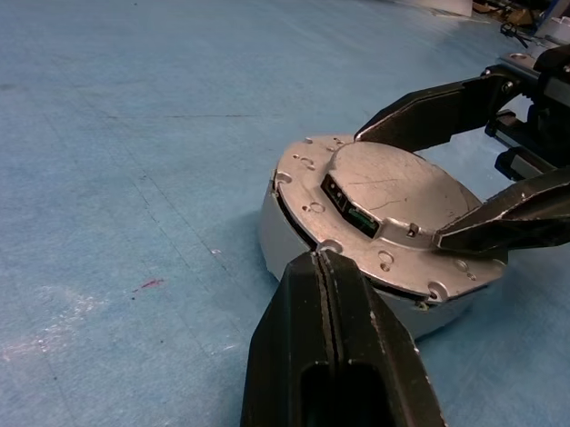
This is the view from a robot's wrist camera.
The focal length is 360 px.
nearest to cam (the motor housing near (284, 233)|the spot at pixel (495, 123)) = motor housing near (284, 233)
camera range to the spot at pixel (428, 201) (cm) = 12.8
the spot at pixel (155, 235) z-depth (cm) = 13.4
